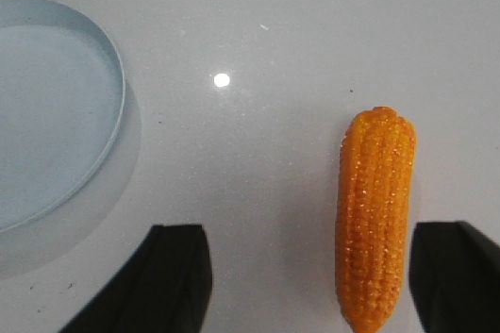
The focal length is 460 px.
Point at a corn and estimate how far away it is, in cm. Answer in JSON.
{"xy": [378, 144], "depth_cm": 28.4}
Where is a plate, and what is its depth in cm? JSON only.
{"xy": [61, 73], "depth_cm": 35.2}
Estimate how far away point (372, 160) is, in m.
0.280
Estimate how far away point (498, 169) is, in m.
0.324
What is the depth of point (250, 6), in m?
0.381
